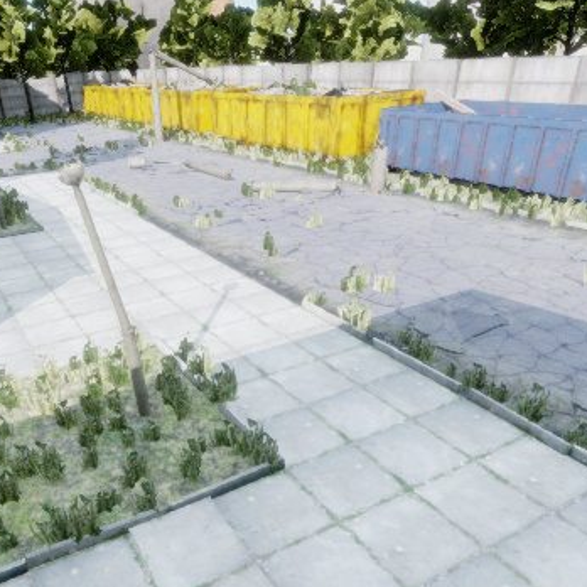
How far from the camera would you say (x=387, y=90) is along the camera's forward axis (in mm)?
27762

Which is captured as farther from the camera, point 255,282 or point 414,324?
point 255,282

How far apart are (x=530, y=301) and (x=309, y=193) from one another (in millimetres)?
10697

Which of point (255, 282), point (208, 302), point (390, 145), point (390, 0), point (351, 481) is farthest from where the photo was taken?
point (390, 0)

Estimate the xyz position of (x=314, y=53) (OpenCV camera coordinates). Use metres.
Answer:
(1.13, -17.17, 43.86)

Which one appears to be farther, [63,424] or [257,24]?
[257,24]

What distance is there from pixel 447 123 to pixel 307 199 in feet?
19.2

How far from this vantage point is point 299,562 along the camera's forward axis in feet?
16.2

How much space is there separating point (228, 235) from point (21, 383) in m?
8.54

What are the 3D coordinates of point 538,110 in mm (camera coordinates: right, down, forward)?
(8864, -6485, 23029)

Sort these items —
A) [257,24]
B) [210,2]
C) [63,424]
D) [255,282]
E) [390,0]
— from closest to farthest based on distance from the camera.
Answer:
[63,424] < [255,282] < [390,0] < [257,24] < [210,2]

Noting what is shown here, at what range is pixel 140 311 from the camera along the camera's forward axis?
10499mm

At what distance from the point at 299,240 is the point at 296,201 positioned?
437 cm

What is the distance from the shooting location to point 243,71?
4404 centimetres

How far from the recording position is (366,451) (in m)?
6.61

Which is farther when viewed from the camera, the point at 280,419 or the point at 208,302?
the point at 208,302

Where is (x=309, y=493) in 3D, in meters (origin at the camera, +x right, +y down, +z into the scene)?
(0.18, 2.25, 5.85)

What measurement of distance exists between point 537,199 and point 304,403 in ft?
43.8

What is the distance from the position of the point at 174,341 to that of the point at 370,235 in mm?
7686

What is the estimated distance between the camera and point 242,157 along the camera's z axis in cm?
2827

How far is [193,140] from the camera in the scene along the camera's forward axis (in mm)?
33459

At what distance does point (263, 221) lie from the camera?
1680cm

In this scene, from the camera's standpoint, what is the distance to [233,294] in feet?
37.3
